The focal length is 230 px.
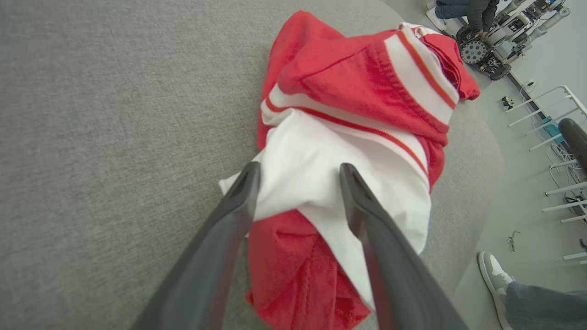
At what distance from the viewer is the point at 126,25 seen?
0.486 feet

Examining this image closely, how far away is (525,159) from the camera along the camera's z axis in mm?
1818

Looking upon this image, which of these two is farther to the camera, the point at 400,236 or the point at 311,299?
the point at 311,299

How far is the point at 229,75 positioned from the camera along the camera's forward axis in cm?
16.8

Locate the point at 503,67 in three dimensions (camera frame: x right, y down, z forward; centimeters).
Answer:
(221.9, -94.9, 226.9)

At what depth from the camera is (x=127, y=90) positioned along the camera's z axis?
128 mm

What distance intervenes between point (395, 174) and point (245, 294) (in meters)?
0.10

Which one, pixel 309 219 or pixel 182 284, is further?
pixel 309 219

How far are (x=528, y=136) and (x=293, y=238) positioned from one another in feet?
10.34

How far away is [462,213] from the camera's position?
26.0cm

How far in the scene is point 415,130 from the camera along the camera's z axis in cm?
12.3

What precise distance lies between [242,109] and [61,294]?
13.1 centimetres

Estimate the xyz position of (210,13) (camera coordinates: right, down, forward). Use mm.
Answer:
(-71, -124, 191)

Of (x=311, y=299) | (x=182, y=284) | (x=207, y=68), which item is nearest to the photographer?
(x=182, y=284)

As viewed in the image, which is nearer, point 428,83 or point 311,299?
point 311,299

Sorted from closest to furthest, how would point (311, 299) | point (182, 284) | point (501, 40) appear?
point (182, 284), point (311, 299), point (501, 40)

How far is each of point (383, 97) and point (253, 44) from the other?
133 millimetres

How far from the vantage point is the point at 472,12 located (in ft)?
6.71

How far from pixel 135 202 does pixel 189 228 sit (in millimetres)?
28

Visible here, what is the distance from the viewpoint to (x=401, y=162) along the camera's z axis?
4.62 inches

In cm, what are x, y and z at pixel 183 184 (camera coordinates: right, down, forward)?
(-5.9, 1.5, 12.1)

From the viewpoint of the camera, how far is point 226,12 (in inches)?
7.95

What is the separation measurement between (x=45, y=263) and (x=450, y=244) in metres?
0.30
